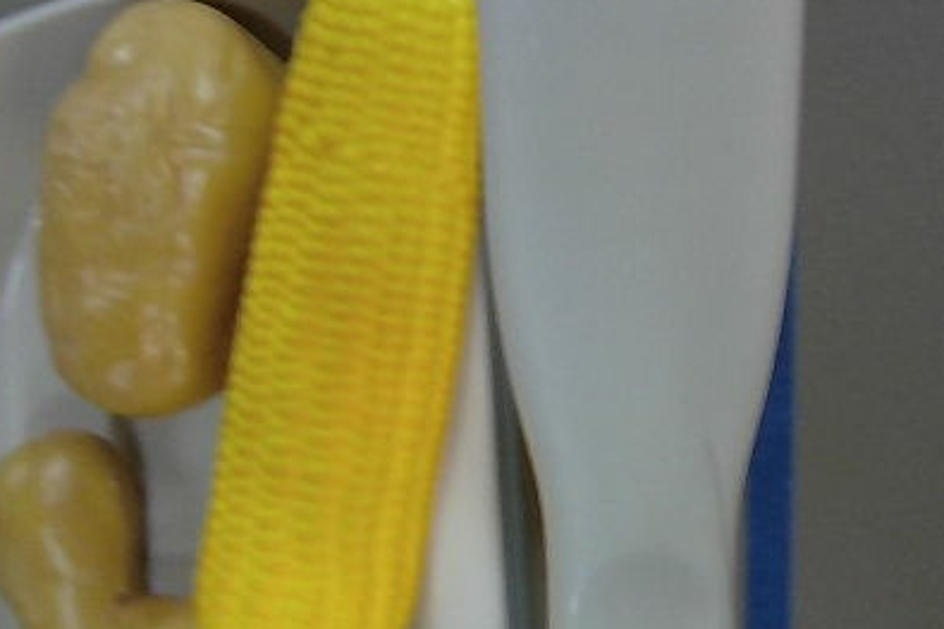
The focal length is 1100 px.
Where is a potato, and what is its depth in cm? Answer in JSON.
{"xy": [154, 159], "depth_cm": 21.8}
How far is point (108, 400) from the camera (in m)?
0.229
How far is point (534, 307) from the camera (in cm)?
12.6
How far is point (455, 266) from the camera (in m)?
0.193
